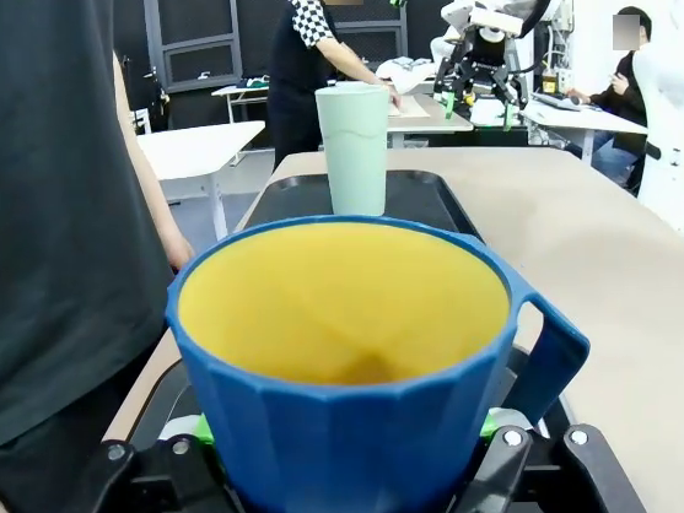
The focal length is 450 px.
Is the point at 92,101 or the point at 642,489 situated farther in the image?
the point at 92,101

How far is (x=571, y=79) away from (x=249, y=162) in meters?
3.60

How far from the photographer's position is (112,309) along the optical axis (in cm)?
34.0

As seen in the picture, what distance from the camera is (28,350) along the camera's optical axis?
0.27 m

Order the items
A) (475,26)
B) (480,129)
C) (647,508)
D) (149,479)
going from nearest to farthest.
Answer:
1. (149,479)
2. (647,508)
3. (475,26)
4. (480,129)

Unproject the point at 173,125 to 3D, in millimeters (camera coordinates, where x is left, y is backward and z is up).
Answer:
(1974, -4815, 1533)

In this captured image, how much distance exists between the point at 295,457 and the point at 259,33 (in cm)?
499.6

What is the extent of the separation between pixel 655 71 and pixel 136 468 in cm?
94.0

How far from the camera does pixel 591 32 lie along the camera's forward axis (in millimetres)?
3726

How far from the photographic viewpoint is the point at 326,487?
75 millimetres

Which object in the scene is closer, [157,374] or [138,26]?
[157,374]

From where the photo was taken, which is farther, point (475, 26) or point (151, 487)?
point (475, 26)

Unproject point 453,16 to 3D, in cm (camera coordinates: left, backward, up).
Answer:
(-18.2, -63.5, 39.0)

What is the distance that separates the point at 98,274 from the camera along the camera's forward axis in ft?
1.08

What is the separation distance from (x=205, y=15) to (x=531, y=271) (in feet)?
16.45

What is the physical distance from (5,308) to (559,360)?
333 millimetres

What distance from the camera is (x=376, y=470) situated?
0.07m

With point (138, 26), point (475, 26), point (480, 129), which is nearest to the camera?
point (475, 26)

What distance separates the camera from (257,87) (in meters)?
4.16

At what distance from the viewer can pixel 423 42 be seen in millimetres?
4064

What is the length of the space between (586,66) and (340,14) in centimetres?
269.5

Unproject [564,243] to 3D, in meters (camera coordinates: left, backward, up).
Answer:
(-0.249, -0.456, 0.014)

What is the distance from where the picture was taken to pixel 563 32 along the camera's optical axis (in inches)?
163.68
